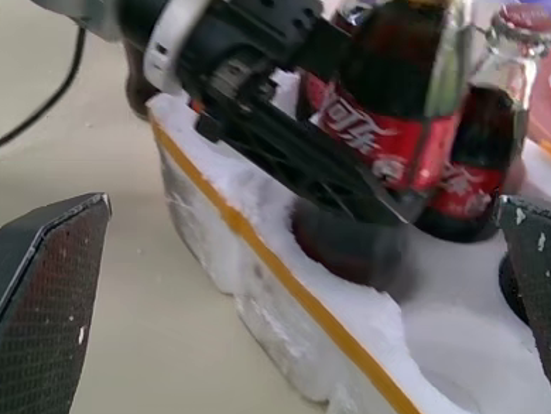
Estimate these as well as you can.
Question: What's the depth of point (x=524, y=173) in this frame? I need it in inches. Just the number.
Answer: 12.2

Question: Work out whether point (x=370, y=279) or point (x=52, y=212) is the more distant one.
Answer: point (x=370, y=279)

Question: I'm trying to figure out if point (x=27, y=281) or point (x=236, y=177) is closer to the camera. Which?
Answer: point (x=27, y=281)

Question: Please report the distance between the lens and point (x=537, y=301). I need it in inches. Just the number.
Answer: 3.8

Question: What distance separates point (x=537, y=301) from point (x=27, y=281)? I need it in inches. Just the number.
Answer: 3.1

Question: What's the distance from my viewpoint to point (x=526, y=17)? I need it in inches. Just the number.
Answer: 10.0

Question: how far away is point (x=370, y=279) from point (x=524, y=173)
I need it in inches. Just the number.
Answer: 4.4

